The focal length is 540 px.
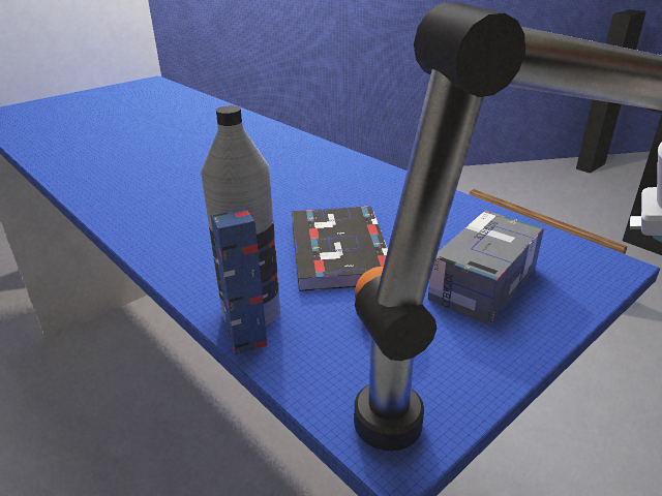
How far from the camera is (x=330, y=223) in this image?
100.2 centimetres

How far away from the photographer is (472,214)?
1.08 m

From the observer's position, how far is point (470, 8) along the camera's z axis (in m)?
0.41

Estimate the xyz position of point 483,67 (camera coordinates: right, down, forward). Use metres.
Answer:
(0.115, -0.136, 0.409)

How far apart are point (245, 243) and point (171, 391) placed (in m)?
1.42

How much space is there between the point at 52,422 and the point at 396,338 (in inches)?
66.29

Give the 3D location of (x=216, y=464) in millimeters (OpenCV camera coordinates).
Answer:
(-347, 658, 1650)

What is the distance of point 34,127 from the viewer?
155.9cm

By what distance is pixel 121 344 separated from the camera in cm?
211.8

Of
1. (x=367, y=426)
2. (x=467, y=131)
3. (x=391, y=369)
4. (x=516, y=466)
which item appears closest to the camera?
(x=467, y=131)

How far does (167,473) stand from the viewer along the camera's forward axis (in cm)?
162.5

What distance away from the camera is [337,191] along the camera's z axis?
1174 mm

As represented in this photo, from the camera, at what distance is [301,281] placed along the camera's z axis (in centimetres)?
86.0

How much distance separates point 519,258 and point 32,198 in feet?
5.70

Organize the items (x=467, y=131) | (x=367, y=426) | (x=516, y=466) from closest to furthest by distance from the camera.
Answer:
(x=467, y=131)
(x=367, y=426)
(x=516, y=466)

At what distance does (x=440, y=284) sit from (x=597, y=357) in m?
1.51

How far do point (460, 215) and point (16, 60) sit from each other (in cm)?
150.1

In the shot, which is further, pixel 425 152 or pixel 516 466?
pixel 516 466

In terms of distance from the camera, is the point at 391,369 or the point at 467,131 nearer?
the point at 467,131

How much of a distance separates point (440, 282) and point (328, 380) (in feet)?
0.77

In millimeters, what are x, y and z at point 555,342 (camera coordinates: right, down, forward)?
(313, 132, 756)

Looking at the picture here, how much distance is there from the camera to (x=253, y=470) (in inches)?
64.17

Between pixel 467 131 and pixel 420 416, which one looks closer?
pixel 467 131
